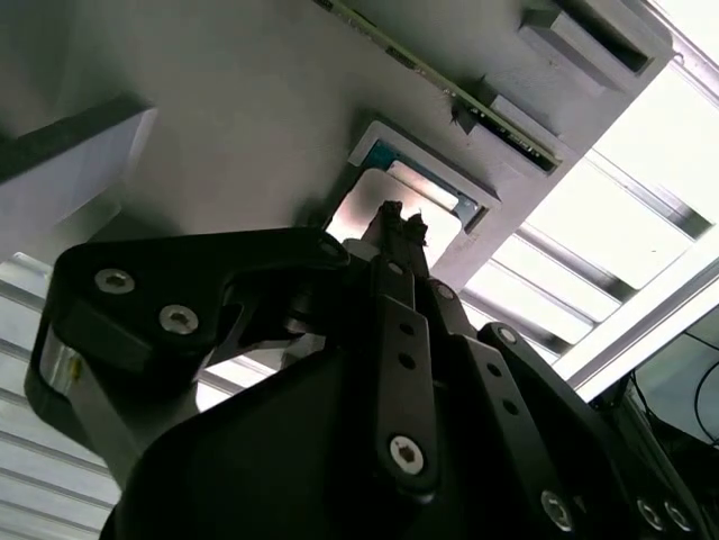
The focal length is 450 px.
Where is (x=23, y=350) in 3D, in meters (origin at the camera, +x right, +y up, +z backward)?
(-0.180, -0.044, -0.237)

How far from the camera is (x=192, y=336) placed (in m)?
0.07

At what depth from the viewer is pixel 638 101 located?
0.526 ft

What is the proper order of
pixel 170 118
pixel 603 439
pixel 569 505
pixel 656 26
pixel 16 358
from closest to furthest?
pixel 569 505 → pixel 603 439 → pixel 656 26 → pixel 170 118 → pixel 16 358

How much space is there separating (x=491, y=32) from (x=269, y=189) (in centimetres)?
9.7

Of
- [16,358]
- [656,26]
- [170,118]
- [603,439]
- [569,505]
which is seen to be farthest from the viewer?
[16,358]

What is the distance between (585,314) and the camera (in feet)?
0.70

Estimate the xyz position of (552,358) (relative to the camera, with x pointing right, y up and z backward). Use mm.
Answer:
(100, -46, -228)

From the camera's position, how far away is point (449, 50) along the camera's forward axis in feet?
0.49

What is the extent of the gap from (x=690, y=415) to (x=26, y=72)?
5.376ft

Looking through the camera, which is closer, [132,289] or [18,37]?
[132,289]

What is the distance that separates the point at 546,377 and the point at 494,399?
0.03m

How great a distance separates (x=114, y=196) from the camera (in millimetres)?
180

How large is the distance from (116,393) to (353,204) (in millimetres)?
110

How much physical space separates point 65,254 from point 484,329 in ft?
0.32

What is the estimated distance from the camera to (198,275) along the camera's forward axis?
8.6 centimetres

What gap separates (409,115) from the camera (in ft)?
0.53

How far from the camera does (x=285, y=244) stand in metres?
0.11

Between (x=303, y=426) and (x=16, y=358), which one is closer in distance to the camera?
(x=303, y=426)

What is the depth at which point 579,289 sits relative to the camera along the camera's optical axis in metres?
0.21

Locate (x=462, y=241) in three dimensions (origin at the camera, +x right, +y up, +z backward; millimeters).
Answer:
(43, 11, -185)

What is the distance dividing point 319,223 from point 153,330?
11.8 centimetres
